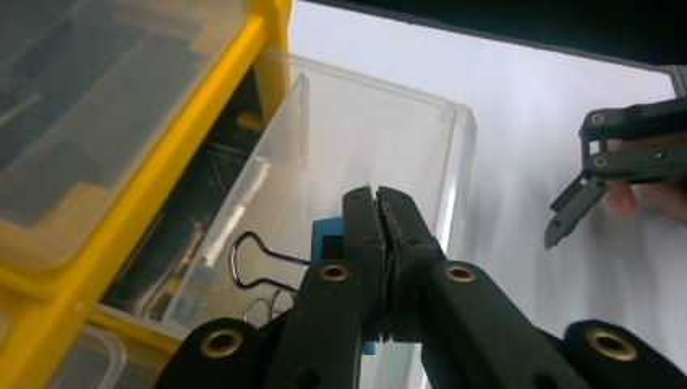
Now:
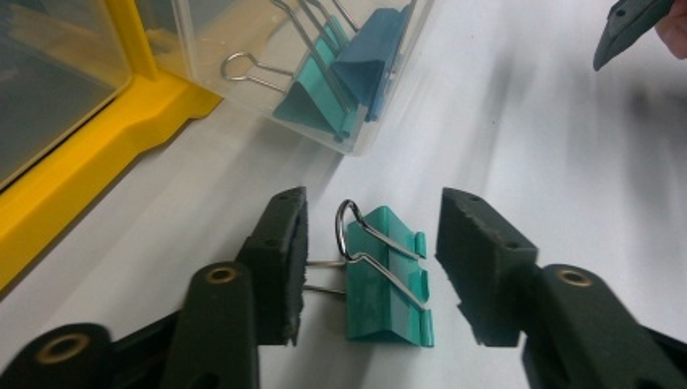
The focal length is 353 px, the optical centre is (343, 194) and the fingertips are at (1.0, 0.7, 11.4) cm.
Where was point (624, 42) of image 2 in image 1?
[568, 224]
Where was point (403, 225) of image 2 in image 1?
out of view
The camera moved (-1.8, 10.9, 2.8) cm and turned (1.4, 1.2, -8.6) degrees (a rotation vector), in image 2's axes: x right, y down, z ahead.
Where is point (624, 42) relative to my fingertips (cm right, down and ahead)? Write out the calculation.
Same point in image 1: (568, 224)
Lens distortion: small
With the camera's turn undone = (568, 224) rotated by (-1.4, -1.2, 8.6) degrees = (551, 265)
Disparity in y = 265 - 42 = 223 px
Pixels from centre = 265 - 194 = 71 px
Depth = (focal length * move down - pixels from centre * move ahead) / disparity = (353 * 10.9 - 71 * 2.8) / 223 = (3847.7 - 198.8) / 223 = 3648.9 / 223 = 16.4 cm
Right of the camera = (x - centre x) * depth / focal length = (624 - 343) * 16.4 / 353 = 13.1 cm
Down from the camera = (y - centre y) * depth / focal length = (42 - 194) * 16.4 / 353 = -7.1 cm
From the fingertips = (right, down, depth) - fingertips = (13.1, -7.1, 16.4) - (1.0, 0.7, 11.4) = (12.1, -7.8, 5.0) cm
Between the fingers? no
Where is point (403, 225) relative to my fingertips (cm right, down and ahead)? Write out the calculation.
Same point in image 1: out of view, so can't triangulate
Estimated depth ~ 13.1 cm
Right of the camera = (x - centre x) * depth / focal length = (403 - 343) * 13.1 / 353 = 2.2 cm
Down from the camera = (y - centre y) * depth / focal length = (225 - 194) * 13.1 / 353 = 1.2 cm
From the fingertips = (right, down, depth) - fingertips = (2.2, 1.2, 13.1) - (1.0, 0.7, 11.4) = (1.2, 0.5, 1.7) cm
Between the fingers? no
